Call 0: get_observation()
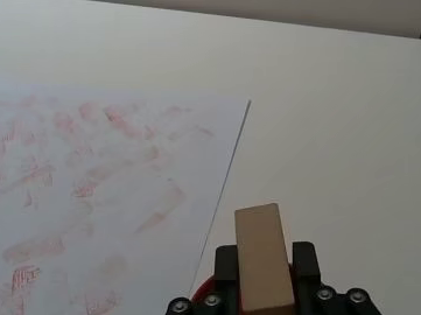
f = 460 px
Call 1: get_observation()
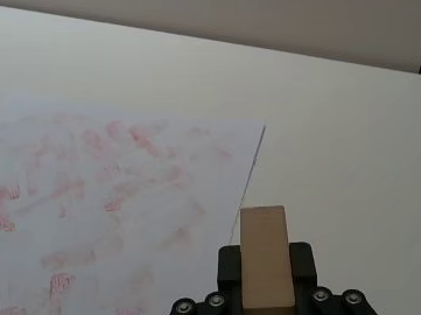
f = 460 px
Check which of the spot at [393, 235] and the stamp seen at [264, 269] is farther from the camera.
the spot at [393, 235]
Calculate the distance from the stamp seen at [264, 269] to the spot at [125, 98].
10.6 inches
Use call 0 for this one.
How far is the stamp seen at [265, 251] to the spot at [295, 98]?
7.3 inches
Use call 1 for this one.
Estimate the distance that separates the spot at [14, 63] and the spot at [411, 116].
14.4 inches
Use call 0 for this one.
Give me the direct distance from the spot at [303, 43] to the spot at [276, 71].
2.1 inches
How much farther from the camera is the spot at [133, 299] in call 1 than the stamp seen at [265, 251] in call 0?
3.2 inches
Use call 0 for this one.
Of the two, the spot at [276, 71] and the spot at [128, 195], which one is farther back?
the spot at [276, 71]
